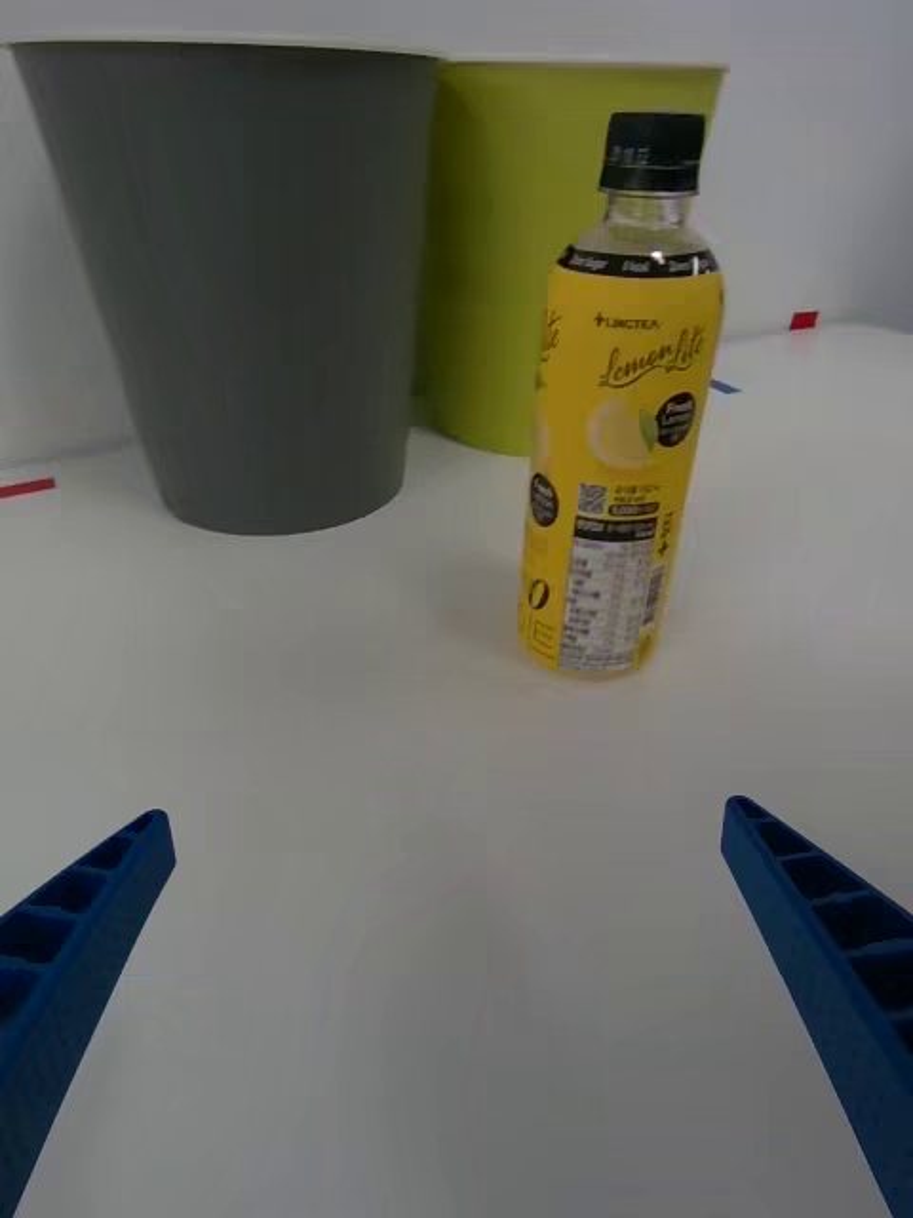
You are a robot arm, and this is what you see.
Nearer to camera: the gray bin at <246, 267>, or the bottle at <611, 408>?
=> the bottle
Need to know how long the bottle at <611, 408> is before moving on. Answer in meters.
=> 0.20 m
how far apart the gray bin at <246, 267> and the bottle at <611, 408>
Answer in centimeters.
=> 19 cm
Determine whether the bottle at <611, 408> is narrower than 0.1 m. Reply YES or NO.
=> YES
